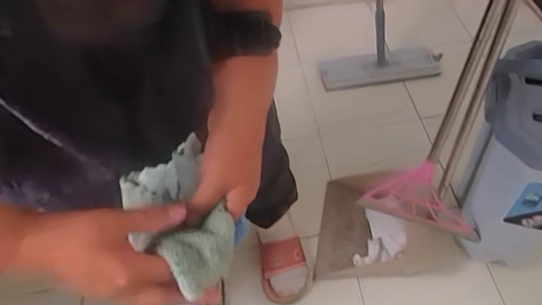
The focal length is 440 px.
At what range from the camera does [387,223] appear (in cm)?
101.3

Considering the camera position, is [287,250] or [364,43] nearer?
[287,250]

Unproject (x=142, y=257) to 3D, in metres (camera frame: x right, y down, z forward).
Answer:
(-0.099, 0.082, 0.369)

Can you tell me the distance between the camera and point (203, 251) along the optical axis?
1.258ft

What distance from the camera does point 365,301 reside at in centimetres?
95.9

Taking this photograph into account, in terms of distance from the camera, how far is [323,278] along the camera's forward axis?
1.019 m

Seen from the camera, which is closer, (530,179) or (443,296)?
(530,179)

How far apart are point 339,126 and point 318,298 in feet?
1.635

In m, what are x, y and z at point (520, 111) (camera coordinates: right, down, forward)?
(0.414, -0.068, 0.690)

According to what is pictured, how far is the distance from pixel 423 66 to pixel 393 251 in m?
0.655

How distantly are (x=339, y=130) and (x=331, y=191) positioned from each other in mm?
216

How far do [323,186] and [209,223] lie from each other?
2.578 feet

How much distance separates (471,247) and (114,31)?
3.011 ft

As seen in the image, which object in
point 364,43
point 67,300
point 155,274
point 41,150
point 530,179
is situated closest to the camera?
point 155,274

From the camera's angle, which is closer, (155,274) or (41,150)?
(155,274)

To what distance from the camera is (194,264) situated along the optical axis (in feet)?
1.227

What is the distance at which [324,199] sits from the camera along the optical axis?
1.131 meters

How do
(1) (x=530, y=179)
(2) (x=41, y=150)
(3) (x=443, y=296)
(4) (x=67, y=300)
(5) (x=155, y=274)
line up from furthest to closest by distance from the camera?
(4) (x=67, y=300), (3) (x=443, y=296), (1) (x=530, y=179), (2) (x=41, y=150), (5) (x=155, y=274)

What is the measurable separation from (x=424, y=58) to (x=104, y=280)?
1250 millimetres

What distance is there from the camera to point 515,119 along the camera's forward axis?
67.9cm

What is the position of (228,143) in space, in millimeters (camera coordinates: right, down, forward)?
(-35, -7, 390)

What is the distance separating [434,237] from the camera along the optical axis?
1002 mm

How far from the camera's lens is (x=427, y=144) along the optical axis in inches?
45.94
